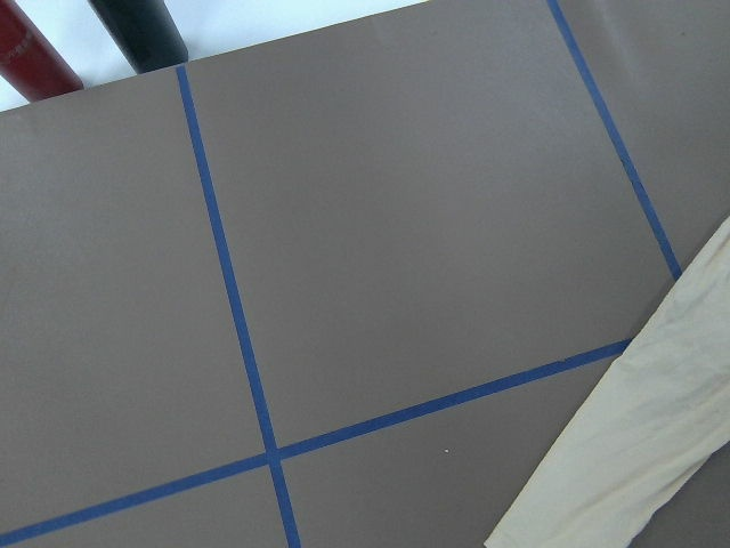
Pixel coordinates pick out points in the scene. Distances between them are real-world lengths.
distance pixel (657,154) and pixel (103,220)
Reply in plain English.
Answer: Around 0.546 metres, point to point.
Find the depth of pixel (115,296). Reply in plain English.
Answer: Estimated at 0.491 metres.
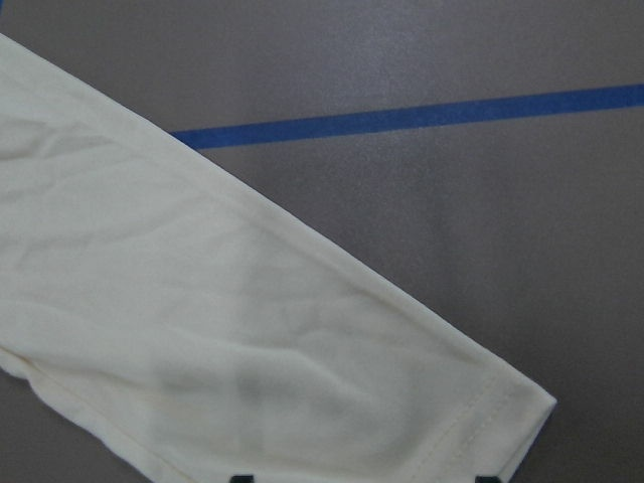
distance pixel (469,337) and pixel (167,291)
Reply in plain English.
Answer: Around 0.120 metres, point to point.
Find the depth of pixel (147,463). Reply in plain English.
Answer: Estimated at 0.174 metres.
